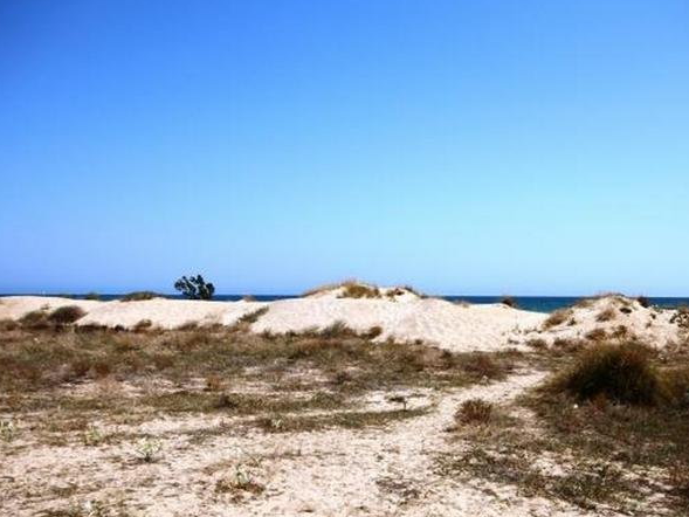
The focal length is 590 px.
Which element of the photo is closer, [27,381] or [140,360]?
[27,381]

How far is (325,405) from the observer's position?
1319 centimetres

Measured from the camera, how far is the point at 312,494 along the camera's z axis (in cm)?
731

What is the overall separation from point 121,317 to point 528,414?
27.9 meters

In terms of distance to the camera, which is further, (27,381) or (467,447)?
(27,381)

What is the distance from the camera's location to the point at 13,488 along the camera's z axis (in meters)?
7.30

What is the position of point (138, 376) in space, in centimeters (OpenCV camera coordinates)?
(-578, 332, 1680)

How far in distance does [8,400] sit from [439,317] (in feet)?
63.7

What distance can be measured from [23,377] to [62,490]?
977 centimetres

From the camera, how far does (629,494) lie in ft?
24.5

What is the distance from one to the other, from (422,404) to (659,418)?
4.93m

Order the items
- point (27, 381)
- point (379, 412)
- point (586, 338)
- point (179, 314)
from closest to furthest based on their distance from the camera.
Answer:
point (379, 412) < point (27, 381) < point (586, 338) < point (179, 314)

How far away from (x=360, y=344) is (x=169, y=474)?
53.0 feet

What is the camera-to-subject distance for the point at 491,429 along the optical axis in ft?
35.4

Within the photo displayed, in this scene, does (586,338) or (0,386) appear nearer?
(0,386)

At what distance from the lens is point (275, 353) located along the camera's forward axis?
2141 centimetres

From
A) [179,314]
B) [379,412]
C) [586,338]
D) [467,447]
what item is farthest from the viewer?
[179,314]

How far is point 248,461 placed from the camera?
8593 mm

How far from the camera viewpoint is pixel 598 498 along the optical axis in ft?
23.8

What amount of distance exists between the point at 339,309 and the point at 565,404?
759 inches

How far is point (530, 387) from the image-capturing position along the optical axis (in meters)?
15.4

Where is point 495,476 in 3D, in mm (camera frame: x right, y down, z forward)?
(2118, 3063, 8128)

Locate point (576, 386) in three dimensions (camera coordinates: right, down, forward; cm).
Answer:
(546, 302, 1359)
